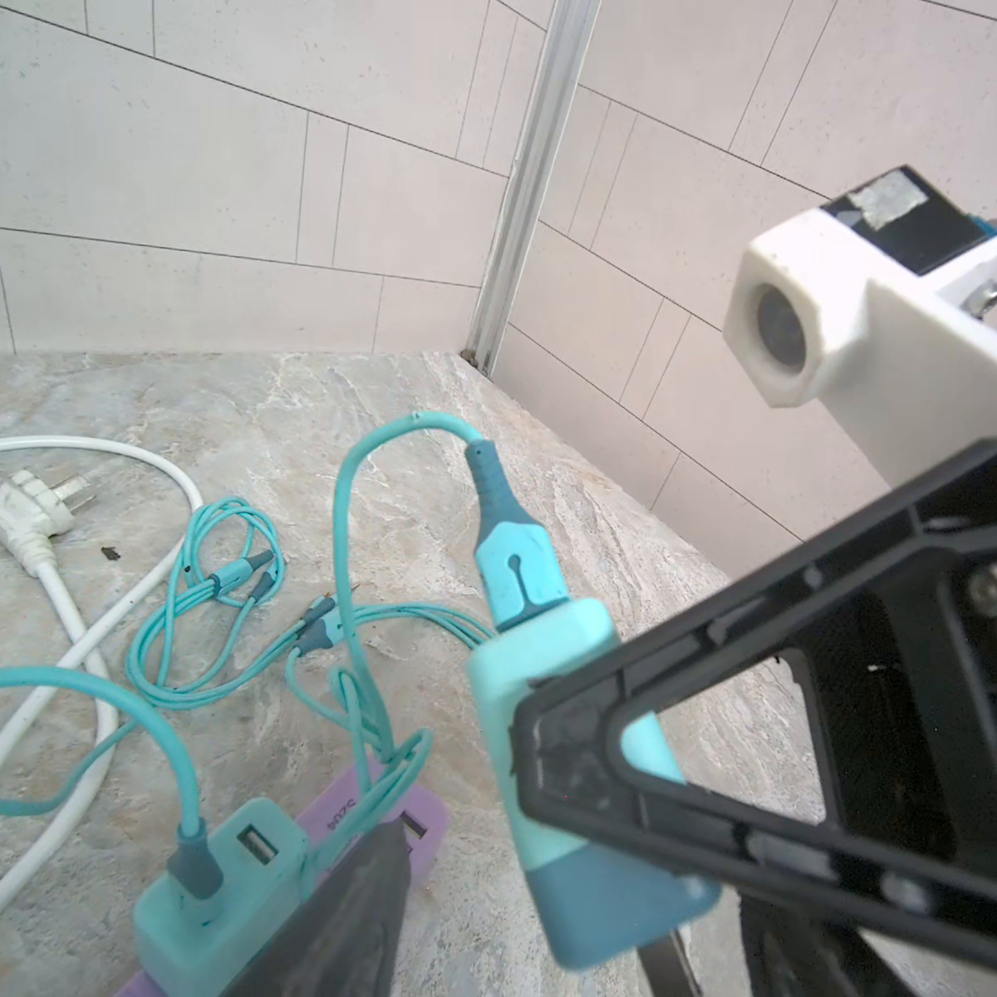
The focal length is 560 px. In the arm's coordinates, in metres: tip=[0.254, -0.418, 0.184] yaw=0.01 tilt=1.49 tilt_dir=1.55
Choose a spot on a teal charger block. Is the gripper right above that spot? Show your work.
Teal charger block: at (196, 940)
Spot straight below the gripper: (566, 852)
Error right in the image ≈ -0.067 m
Error up in the image ≈ 0.020 m (as if seen from straight overhead; perspective puts the point's pixel below the landing spot)
Image right, in the arm's axes = (cos(yaw), sin(yaw)) = (cos(0.01), sin(0.01)) = (1.000, 0.010)
Image up, in the arm's axes = (-sin(yaw), cos(yaw)) = (-0.010, 1.000)
Move = error right × image right + error up × image up = -0.067 × (1.000, 0.010) + 0.020 × (-0.010, 1.000) = (-0.067, 0.019) m
New position = tip + move = (0.254, -0.418) + (-0.067, 0.019) = (0.187, -0.399) m
Distance to move = √((-0.067)² + 0.019²) = 0.070 m
Lined up (within 0.02 m)? 0.070 ≥ 0.02, so no
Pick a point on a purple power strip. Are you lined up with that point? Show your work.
Purple power strip: at (424, 812)
Spot straight below the gripper: (566, 852)
Error right in the image ≈ -0.012 m
Error up in the image ≈ 0.092 m
Image right, in the arm's axes = (cos(yaw), sin(yaw)) = (cos(0.01), sin(0.01)) = (1.000, 0.010)
Image up, in the arm's axes = (-sin(yaw), cos(yaw)) = (-0.010, 1.000)
Move = error right × image right + error up × image up = -0.012 × (1.000, 0.010) + 0.092 × (-0.010, 1.000) = (-0.013, 0.092) m
New position = tip + move = (0.254, -0.418) + (-0.013, 0.092) = (0.241, -0.326) m
Distance to move = √((-0.013)² + 0.092²) = 0.093 m
Lined up (within 0.02 m)? 0.093 ≥ 0.02, so no
